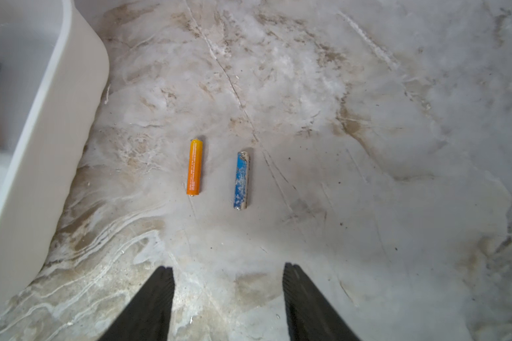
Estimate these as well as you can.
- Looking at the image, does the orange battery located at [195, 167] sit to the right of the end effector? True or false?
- false
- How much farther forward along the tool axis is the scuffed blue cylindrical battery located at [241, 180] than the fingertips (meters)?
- 0.085 meters
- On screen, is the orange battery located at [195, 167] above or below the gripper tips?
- above
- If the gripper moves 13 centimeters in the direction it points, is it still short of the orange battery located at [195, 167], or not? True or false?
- false
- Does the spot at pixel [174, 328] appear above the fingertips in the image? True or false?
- false
